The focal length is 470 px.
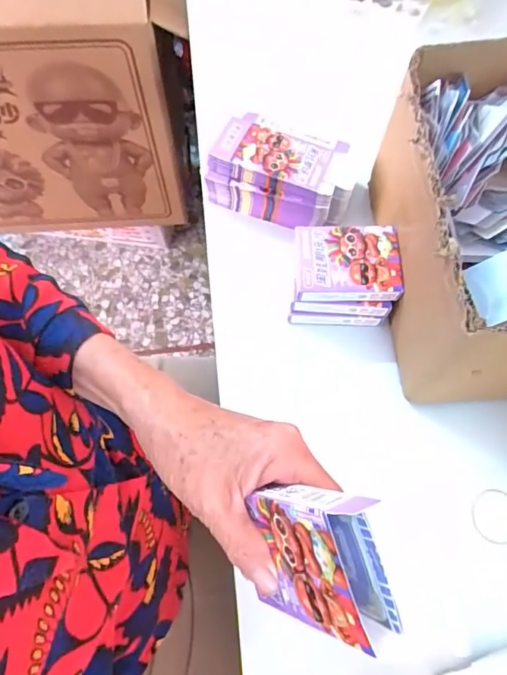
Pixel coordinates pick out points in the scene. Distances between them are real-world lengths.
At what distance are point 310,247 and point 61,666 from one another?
0.342 m

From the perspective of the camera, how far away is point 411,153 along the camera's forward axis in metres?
0.377

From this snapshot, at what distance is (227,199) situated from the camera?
0.504 meters

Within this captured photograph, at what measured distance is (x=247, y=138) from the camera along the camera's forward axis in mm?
475

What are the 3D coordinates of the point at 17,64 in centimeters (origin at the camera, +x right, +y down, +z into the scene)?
(-35.0, -40.5, 70.3)

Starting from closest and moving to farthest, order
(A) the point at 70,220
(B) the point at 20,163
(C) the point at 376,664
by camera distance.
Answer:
1. (C) the point at 376,664
2. (B) the point at 20,163
3. (A) the point at 70,220

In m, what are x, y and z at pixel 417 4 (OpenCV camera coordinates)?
(0.209, -0.426, 0.606)

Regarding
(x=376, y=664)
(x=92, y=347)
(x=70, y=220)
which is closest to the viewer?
(x=92, y=347)

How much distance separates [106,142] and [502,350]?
0.785m

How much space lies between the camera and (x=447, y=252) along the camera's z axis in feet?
1.022

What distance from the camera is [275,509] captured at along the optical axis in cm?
22.7

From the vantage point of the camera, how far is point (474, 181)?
38.7 centimetres

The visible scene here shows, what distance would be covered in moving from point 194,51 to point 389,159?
459 millimetres

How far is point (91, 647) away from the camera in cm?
27.3

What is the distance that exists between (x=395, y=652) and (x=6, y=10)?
2.935 feet

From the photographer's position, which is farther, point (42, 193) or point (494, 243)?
point (42, 193)

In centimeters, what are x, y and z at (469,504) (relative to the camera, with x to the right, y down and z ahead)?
(18.6, 14.4, 40.7)

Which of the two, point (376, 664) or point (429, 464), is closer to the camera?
point (376, 664)

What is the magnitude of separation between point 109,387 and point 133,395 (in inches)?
0.74

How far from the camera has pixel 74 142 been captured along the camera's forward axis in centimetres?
85.2

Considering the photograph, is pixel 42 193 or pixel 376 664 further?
pixel 42 193

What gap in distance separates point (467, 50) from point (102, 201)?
0.787 meters

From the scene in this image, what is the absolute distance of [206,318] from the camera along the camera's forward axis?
1.176 meters
